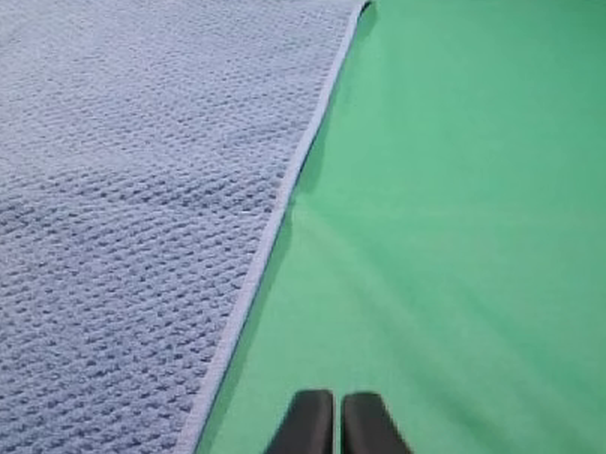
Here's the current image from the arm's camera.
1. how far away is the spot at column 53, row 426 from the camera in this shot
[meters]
Somewhere near 0.323 meters.
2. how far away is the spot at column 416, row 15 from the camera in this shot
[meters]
Somewhere near 0.628 meters.
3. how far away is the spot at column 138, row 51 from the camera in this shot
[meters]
Somewhere near 0.595 meters.
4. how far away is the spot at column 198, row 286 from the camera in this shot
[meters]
Somewhere near 0.384 meters.
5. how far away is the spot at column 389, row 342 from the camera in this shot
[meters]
Somewhere near 0.357 meters.
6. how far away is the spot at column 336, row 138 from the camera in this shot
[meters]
Somewhere near 0.494 meters.
